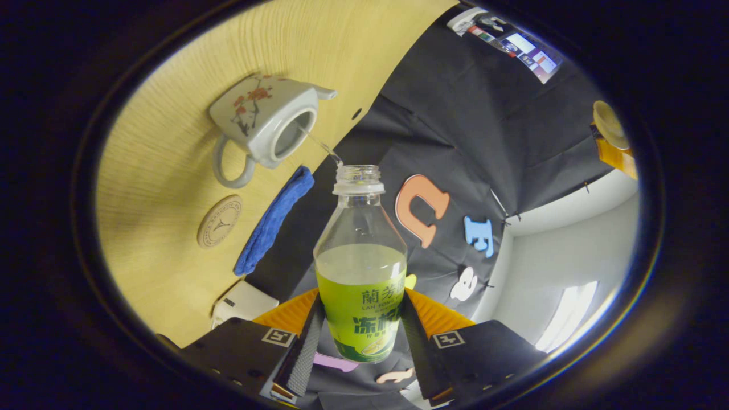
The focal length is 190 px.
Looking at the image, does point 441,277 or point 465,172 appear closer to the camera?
point 441,277

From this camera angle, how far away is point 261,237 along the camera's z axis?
1.395 feet

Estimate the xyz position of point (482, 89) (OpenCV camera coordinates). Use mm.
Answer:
(618, -728, 611)

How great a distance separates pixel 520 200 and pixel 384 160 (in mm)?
1171

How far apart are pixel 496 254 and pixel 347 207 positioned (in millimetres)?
1568

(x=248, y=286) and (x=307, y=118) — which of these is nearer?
(x=307, y=118)

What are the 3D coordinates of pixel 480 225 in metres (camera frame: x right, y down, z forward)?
(0.787, 0.131, 1.084)

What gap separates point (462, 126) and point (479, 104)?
0.18 m

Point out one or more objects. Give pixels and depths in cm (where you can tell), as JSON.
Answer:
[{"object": "green-labelled water bottle", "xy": [360, 267]}, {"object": "wooden table", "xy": [170, 171]}, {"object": "open white teapot", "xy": [262, 120], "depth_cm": 8.1}, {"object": "round brown coaster", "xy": [219, 221]}, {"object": "teapot lid", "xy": [609, 122]}]

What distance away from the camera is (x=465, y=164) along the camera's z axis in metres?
1.08

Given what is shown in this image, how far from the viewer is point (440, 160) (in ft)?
3.20

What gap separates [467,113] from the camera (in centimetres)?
69.8

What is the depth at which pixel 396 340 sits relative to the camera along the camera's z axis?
697mm

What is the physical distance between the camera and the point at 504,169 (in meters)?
0.90

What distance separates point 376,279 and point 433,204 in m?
0.89

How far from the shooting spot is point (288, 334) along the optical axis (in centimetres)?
6.2

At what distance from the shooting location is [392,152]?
2.780 feet

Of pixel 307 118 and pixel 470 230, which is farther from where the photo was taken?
pixel 470 230
